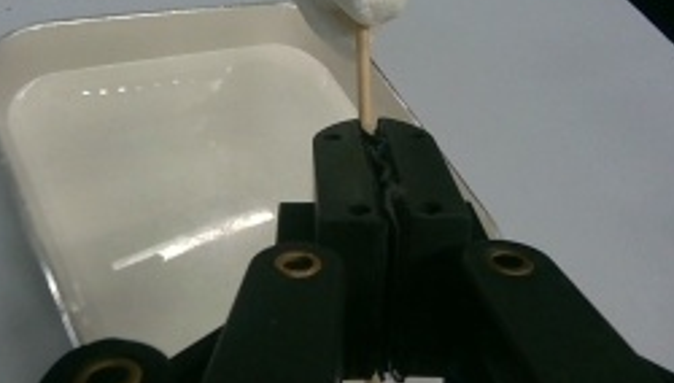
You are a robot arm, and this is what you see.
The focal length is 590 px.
Which is further into the scene, the point at [279, 330] or the white dish at [31, 52]? the white dish at [31, 52]
What's the camera depth reading for the point at [305, 273] in millimetres? 73 millimeters
Give the depth of the point at [93, 1] relative to the camera. (in millimetres) 227 millimeters
Between the point at [362, 341] and the point at [28, 36], what's closest to the camera? the point at [362, 341]
Tell me how far into the scene the point at [459, 349] sits, measured from the camera. (in millimetres) 77 millimeters
